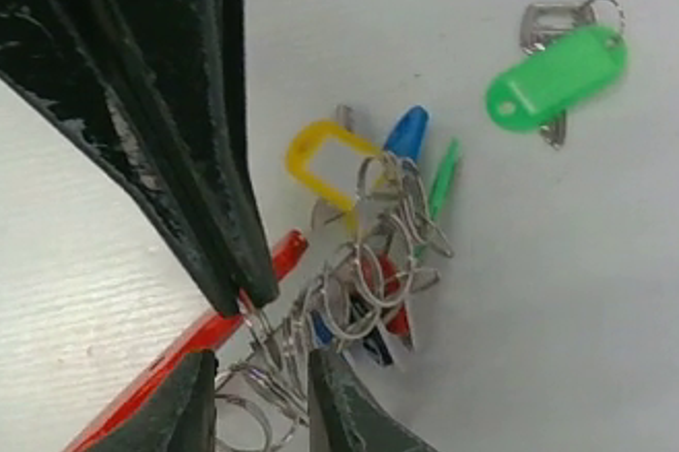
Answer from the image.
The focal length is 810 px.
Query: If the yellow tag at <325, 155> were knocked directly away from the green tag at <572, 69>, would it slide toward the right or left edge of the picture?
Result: Left.
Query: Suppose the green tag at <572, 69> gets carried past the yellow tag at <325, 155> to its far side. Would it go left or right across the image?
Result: Left.
